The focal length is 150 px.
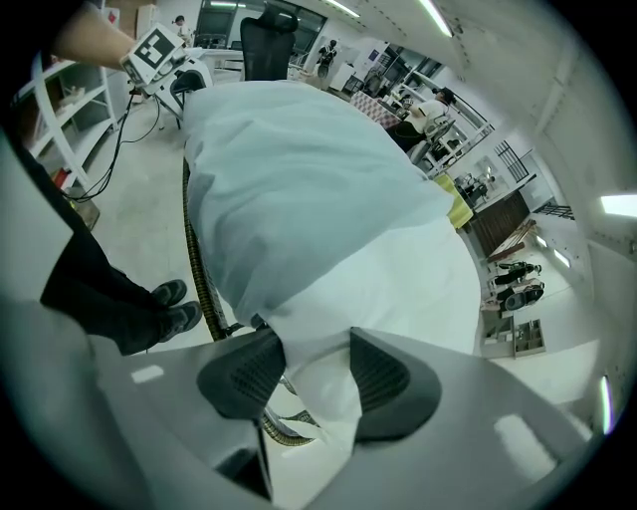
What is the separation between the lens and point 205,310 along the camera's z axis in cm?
15.5

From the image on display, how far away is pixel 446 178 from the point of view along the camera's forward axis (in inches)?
50.99

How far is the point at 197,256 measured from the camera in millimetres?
172

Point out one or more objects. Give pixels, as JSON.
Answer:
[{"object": "pillowcase", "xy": [289, 190]}]

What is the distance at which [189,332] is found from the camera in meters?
0.558

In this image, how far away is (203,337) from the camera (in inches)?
23.03

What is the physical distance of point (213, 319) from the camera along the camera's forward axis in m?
0.157

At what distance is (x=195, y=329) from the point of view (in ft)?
1.901
